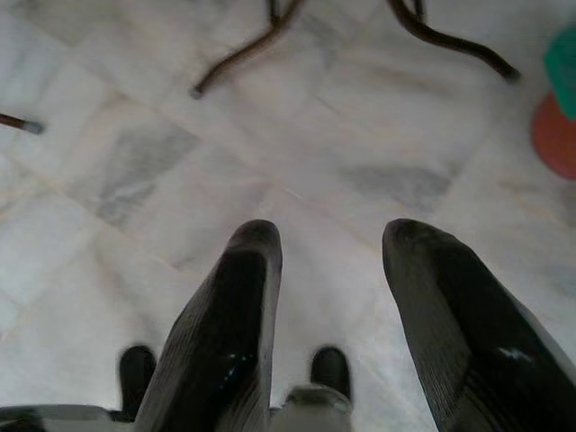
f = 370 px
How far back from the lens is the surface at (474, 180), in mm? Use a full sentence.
Relative to the camera, the surface at (474, 180) sits at a depth of 677mm.
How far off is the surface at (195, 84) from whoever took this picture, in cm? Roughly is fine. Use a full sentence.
The surface at (195, 84) is at a depth of 81cm.
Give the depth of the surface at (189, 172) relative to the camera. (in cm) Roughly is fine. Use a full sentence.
The estimated depth of the surface at (189, 172) from the camera is 75cm.
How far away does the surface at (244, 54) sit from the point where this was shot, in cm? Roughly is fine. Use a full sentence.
Along the camera's viewing axis, the surface at (244, 54) is 69cm out.
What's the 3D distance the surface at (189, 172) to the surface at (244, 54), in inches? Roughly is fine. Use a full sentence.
Measured point to point, the surface at (189, 172) and the surface at (244, 54) are 10in apart.
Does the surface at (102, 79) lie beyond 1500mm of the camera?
No.
